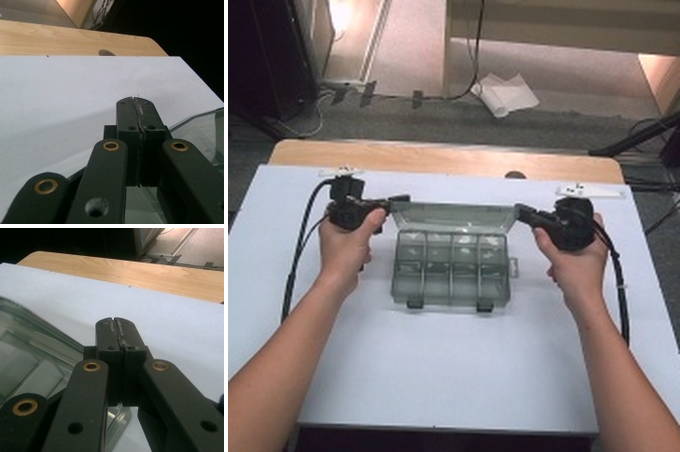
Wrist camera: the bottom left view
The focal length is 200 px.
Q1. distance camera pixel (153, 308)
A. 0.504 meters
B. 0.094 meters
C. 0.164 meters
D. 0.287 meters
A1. D

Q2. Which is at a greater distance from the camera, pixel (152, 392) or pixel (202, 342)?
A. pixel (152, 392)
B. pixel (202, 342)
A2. B

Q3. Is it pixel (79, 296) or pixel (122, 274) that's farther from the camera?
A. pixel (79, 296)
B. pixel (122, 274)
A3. B

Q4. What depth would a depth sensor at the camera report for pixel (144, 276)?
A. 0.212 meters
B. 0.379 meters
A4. B

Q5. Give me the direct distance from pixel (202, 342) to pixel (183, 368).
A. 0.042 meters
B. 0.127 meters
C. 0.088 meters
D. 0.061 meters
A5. A

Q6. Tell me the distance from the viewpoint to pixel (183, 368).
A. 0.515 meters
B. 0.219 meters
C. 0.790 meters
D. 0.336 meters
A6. B

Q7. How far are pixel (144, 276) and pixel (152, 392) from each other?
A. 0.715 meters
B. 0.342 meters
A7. B

